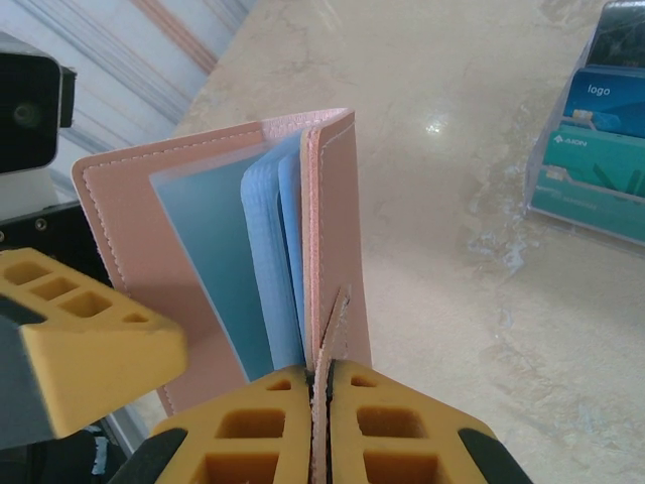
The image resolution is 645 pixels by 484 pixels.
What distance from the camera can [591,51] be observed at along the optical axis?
9.77 inches

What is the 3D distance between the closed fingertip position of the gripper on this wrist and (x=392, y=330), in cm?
22.6

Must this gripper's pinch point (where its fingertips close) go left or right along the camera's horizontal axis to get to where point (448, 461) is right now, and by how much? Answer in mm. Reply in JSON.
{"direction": "right", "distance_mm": 17}

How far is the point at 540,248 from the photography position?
27.5 cm

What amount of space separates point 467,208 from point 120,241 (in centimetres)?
26.7

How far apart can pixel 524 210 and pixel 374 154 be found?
5.94 inches

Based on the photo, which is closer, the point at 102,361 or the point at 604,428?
the point at 102,361

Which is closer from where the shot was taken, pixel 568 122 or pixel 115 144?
pixel 568 122

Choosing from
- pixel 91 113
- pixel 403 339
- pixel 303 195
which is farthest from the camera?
pixel 91 113

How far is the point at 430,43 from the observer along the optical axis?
406 mm

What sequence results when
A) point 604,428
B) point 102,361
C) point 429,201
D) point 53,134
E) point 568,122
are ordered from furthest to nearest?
point 429,201 > point 568,122 > point 604,428 > point 53,134 > point 102,361

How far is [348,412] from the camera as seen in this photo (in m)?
0.069

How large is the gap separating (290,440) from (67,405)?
79 millimetres

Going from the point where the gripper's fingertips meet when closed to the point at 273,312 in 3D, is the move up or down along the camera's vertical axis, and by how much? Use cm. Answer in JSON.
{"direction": "up", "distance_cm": 1.8}

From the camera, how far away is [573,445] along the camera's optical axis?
0.225 m

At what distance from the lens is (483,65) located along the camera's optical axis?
361mm

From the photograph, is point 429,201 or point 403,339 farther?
point 429,201

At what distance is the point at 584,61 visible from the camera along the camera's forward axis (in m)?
0.250

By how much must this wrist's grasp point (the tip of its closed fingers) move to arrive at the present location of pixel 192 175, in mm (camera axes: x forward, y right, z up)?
(13, -35, 51)

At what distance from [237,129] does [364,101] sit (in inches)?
12.90

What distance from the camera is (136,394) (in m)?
0.113

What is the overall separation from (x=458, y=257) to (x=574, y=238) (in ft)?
0.255

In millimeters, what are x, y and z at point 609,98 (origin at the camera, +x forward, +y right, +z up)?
(237, 174, 85)

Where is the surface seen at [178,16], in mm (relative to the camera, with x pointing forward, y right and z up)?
(631, -226, 357)

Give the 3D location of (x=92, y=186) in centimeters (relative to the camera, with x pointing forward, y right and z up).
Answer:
(11.1, -6.4, 1.5)

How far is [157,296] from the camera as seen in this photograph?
127 millimetres

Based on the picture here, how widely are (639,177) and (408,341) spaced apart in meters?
0.178
